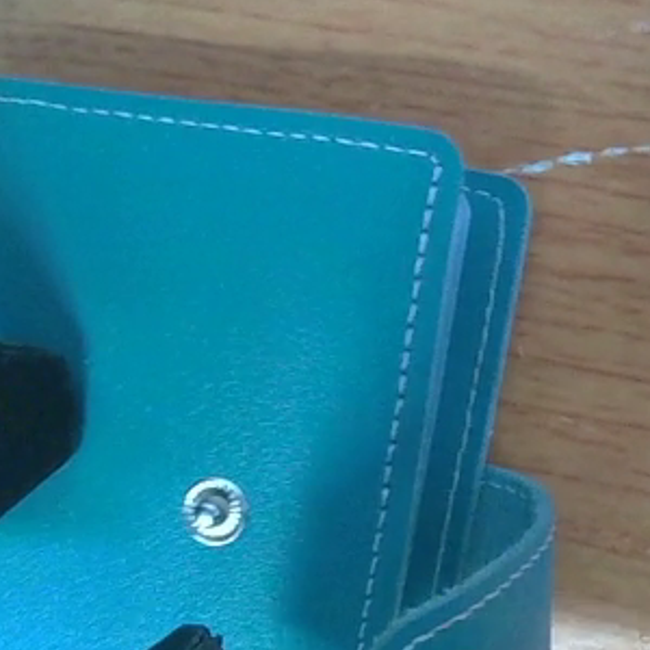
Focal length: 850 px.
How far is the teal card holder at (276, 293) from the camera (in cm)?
11.4
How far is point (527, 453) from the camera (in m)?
0.126
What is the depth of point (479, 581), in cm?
9.3
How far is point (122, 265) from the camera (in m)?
0.110
